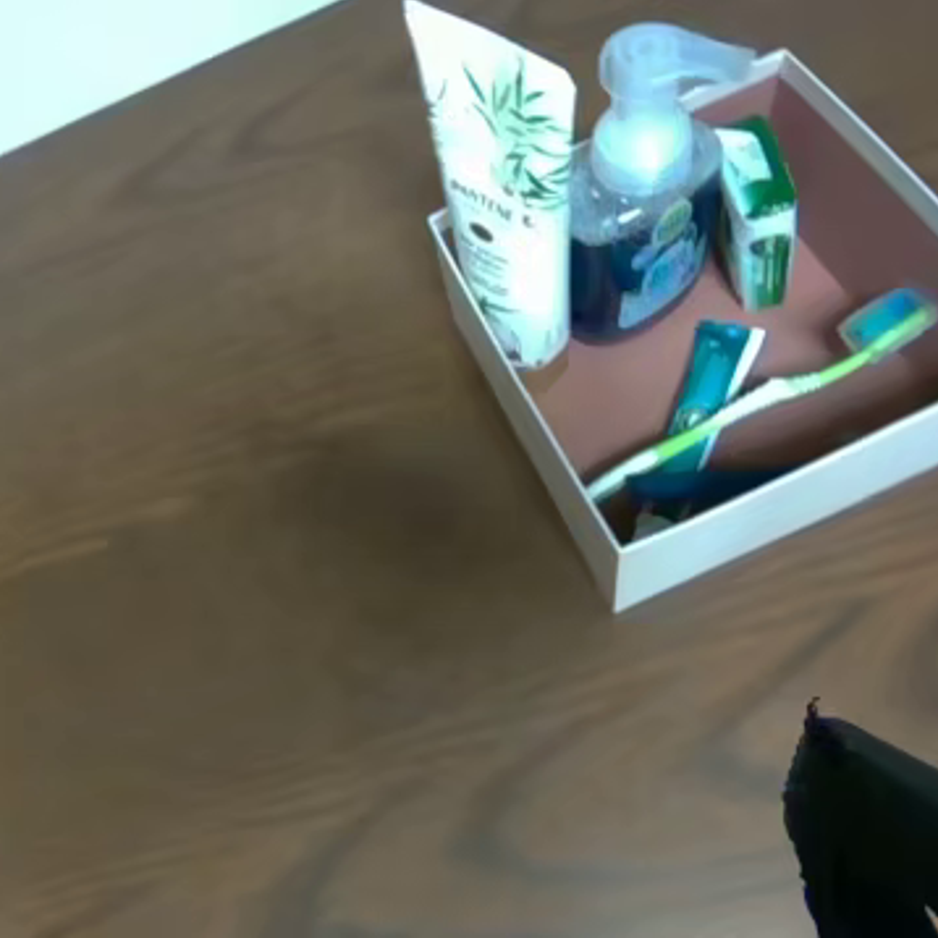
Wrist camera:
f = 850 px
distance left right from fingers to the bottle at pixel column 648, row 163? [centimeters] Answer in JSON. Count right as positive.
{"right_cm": 11.8}
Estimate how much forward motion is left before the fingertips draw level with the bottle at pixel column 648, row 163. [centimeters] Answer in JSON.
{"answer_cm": 30.4}
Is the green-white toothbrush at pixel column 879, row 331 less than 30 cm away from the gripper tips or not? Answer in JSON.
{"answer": false}
